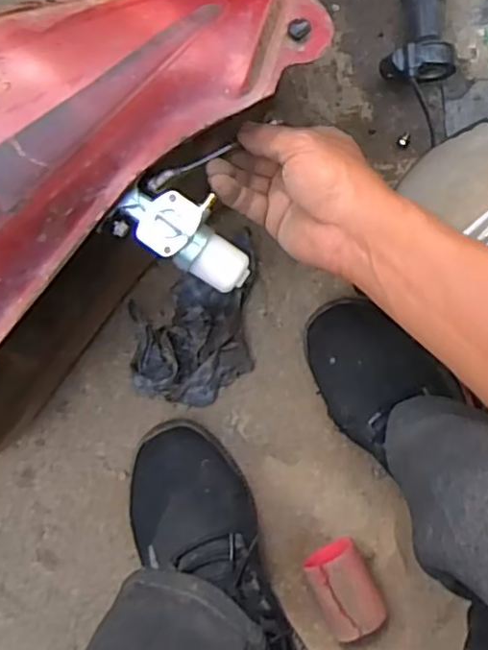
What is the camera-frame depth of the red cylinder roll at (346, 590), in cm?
56.7
